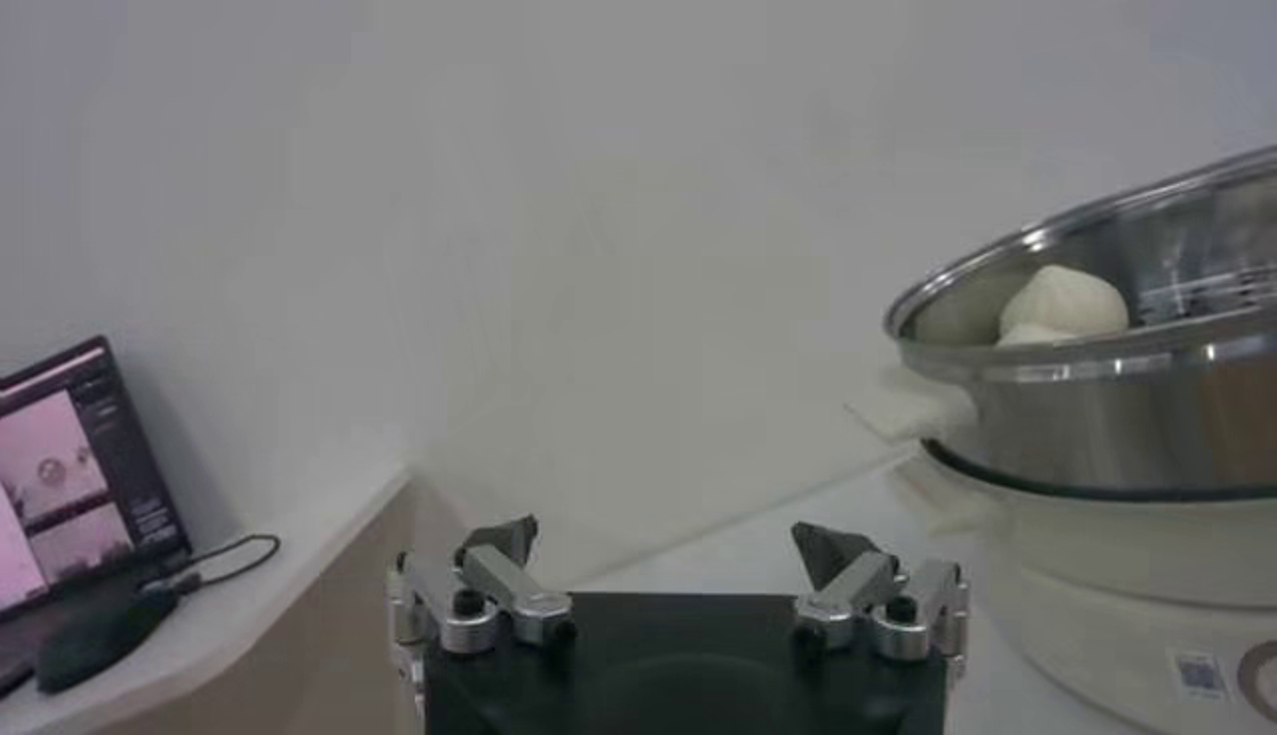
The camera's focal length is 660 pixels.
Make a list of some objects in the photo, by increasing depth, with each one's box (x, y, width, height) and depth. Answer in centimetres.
- metal steamer pot: [886, 148, 391, 353]; 25.0 cm
- white electric cooker: [894, 449, 383, 286]; 29.9 cm
- white steamed bun: [1000, 266, 129, 72]; 42.8 cm
- white steamed bun: [998, 324, 77, 24]; 43.9 cm
- black computer mouse: [34, 589, 148, 104]; 47.0 cm
- black laptop: [0, 338, 190, 357]; 74.2 cm

